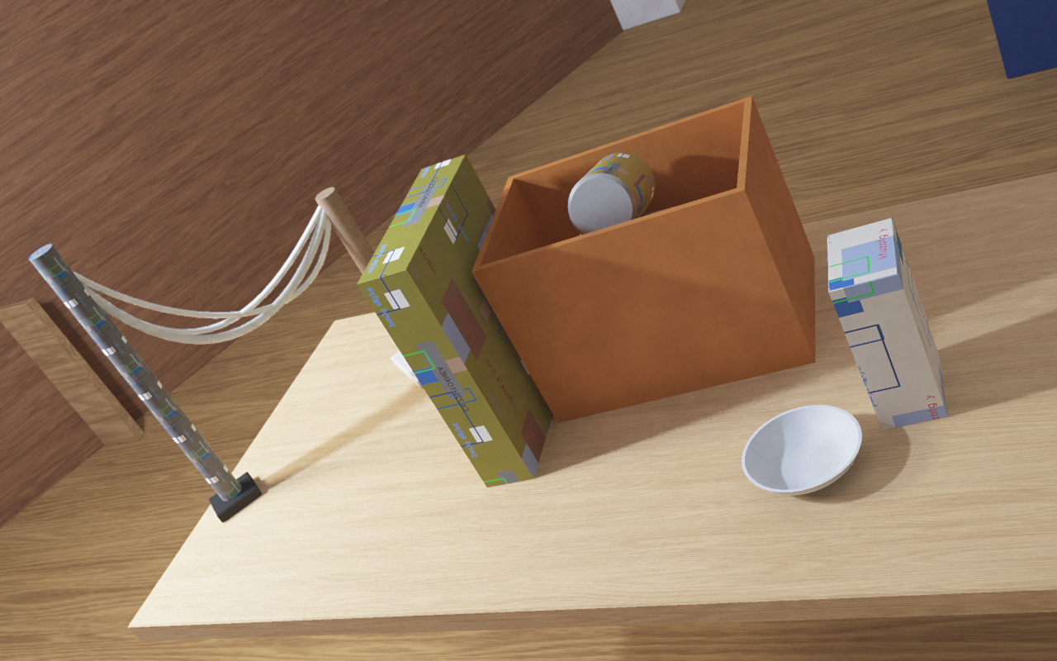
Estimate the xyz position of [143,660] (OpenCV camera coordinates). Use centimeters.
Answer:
(-82.3, 70.5, 251.2)

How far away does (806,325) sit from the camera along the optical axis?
1.23 m

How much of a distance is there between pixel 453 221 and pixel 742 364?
342 mm

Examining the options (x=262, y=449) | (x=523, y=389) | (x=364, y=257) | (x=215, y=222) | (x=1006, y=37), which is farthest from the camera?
(x=215, y=222)

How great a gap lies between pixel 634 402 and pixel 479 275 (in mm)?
229

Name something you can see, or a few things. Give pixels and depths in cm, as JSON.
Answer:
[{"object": "can", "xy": [611, 192], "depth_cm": 121.4}]

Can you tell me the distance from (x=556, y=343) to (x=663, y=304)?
0.426ft

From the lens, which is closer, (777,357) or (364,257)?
(777,357)

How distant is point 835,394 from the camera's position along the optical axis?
3.850ft

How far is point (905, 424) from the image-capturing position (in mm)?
1094

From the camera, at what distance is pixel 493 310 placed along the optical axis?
1.26 m

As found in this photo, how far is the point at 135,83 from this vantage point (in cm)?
330.8

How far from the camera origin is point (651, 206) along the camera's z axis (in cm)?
137.2

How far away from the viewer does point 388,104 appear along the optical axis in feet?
12.40

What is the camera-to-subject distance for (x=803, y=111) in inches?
124.39

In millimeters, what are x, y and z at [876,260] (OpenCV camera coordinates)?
(304, -61, 1026)

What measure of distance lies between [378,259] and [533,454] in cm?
28.2

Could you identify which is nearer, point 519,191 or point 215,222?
point 519,191
